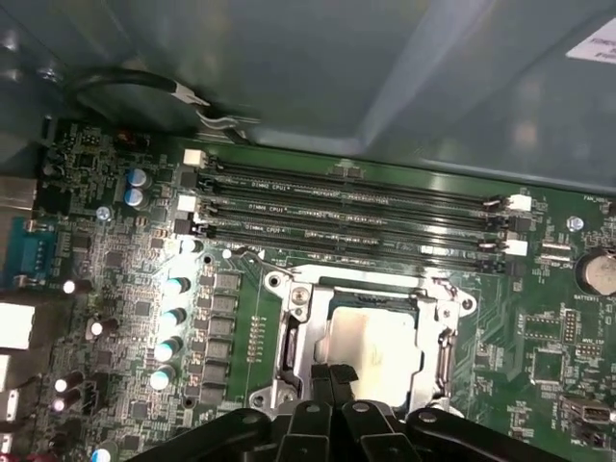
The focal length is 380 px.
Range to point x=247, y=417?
0.105 meters.

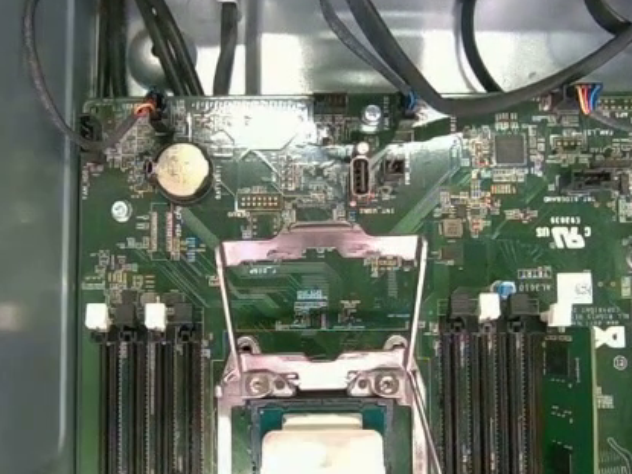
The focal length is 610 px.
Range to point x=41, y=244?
0.201 meters.

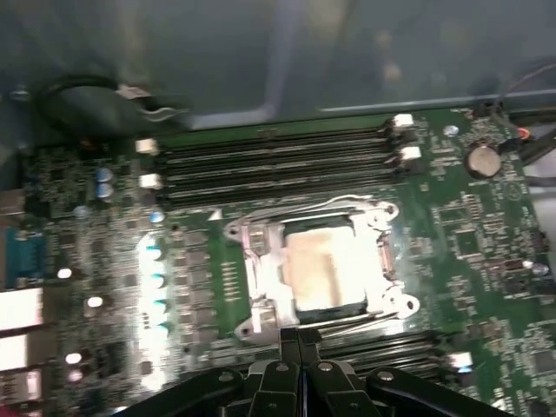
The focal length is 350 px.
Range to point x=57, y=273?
0.184 meters.

